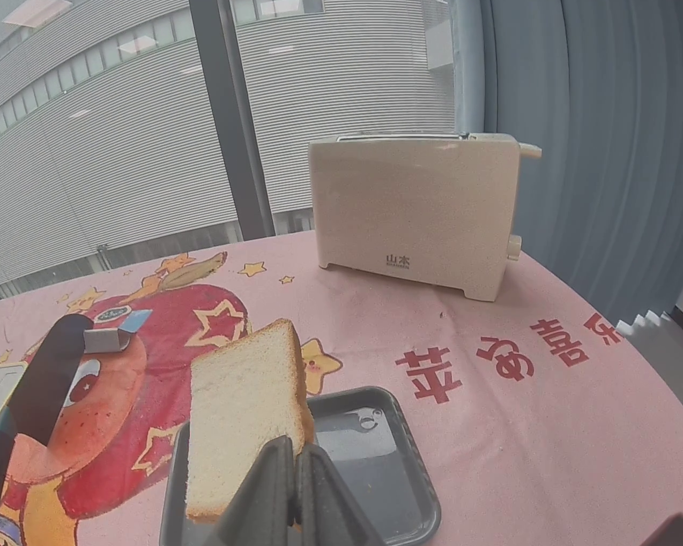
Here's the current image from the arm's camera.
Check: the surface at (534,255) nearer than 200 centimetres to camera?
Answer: Yes
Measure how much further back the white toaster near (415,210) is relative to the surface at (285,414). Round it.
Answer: 19 centimetres
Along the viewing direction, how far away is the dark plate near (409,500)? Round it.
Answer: 13 centimetres
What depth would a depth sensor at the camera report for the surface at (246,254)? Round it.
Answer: 43 centimetres
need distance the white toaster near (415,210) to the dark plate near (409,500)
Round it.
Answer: 24 centimetres
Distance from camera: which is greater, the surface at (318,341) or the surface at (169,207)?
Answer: The surface at (169,207)
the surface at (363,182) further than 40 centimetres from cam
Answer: No
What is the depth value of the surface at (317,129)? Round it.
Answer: 75 centimetres
